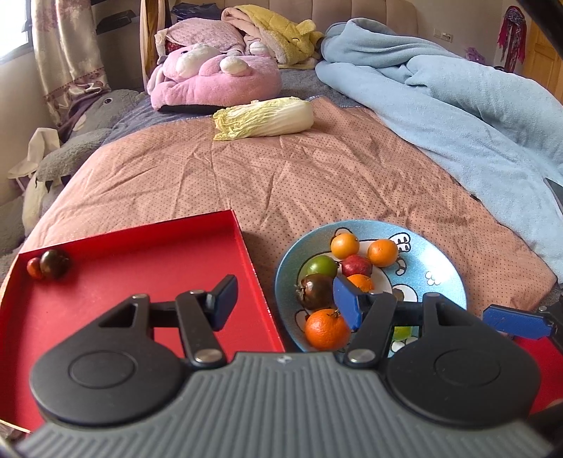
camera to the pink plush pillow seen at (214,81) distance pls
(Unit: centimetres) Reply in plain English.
Looks like 55.0 centimeters.
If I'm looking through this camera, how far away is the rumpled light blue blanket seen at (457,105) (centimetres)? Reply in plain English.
About 47.2 centimeters.
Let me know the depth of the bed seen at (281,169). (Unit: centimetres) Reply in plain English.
42.8 centimeters.
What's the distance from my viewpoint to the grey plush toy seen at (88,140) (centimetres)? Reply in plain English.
Looks like 73.3 centimeters.
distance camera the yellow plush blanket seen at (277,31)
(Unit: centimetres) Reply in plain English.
Depth: 100.2 centimeters.
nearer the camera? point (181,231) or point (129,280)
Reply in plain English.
Going with point (129,280).
